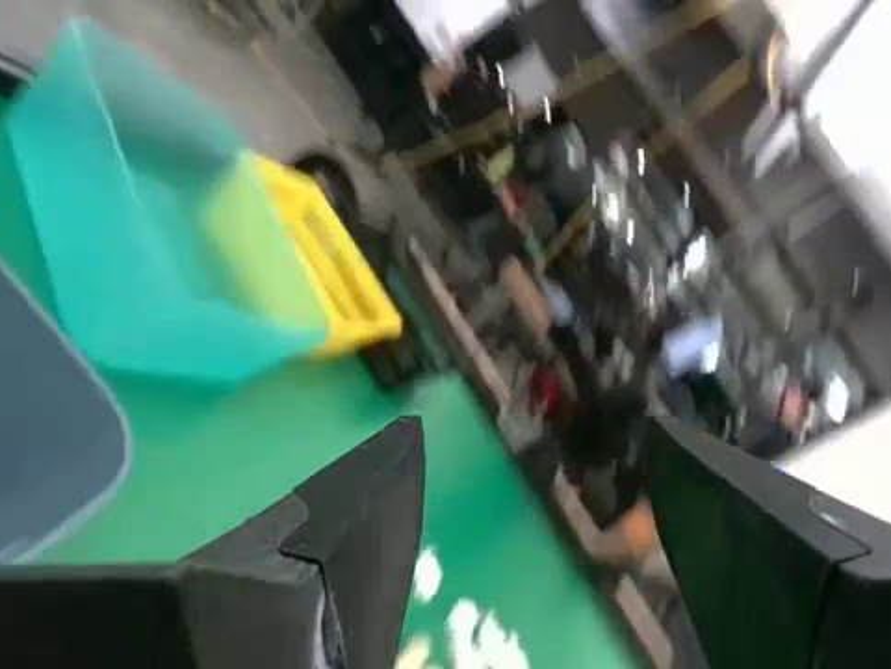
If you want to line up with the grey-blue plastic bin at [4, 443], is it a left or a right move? Left
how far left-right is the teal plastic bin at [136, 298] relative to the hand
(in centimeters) Left by 16.4 centimeters
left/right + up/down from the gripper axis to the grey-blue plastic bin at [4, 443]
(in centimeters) Left by 17.6 centimeters, then down by 4.9 centimeters
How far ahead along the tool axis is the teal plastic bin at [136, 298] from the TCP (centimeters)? About 16.1 centimeters
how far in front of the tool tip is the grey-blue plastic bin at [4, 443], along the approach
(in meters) About 0.086 meters
